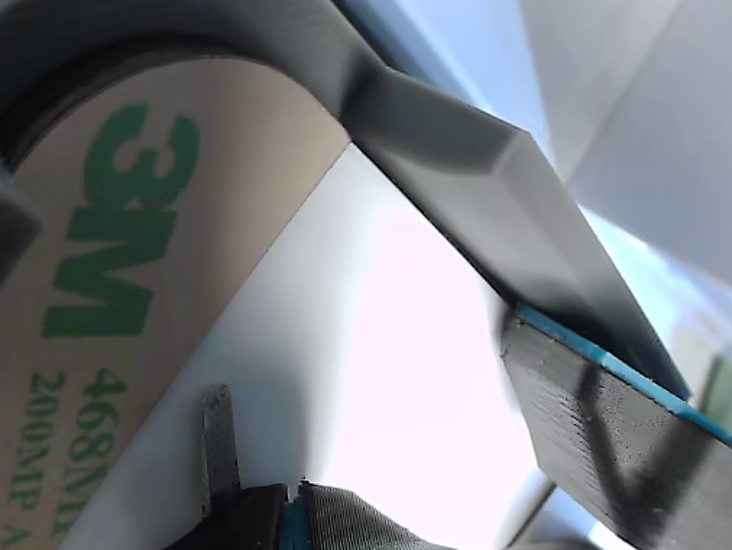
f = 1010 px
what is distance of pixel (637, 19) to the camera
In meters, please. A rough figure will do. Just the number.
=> 0.30
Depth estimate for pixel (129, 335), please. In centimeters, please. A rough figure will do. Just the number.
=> 10
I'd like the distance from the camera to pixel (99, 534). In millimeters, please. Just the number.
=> 107
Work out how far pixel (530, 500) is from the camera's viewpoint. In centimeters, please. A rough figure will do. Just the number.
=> 18
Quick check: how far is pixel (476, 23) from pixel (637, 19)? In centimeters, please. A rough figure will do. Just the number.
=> 8
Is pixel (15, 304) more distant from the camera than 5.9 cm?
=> yes
